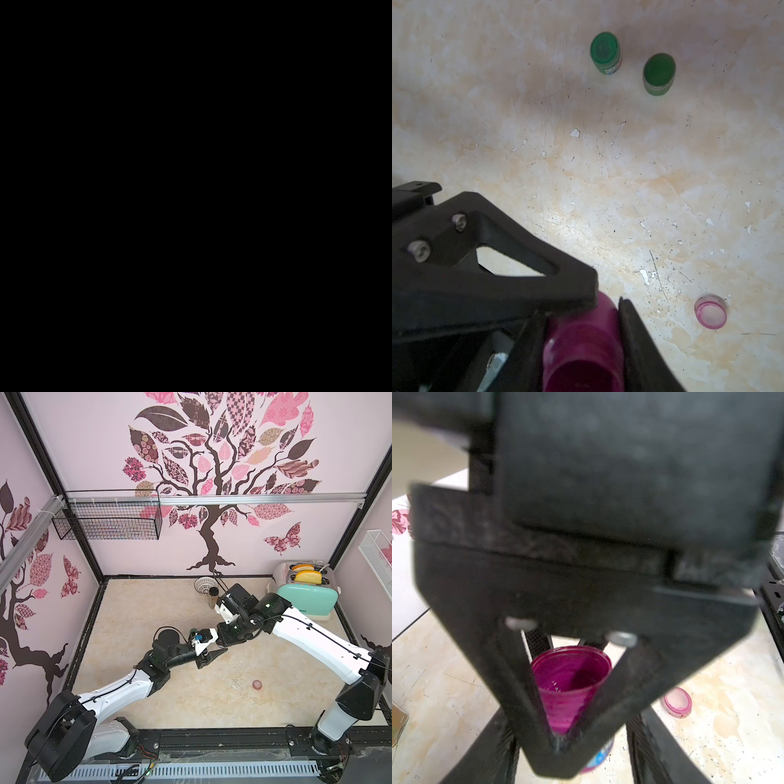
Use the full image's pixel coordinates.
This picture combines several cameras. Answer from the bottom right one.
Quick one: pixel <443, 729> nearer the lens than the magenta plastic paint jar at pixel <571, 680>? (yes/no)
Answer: no
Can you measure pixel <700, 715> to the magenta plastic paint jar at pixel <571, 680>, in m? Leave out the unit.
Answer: 0.265
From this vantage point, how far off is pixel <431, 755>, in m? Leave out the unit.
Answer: 0.279
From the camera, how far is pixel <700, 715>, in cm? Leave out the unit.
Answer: 29.3
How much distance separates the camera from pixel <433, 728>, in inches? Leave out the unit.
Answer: 12.0
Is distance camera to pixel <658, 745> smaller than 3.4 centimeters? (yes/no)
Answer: no
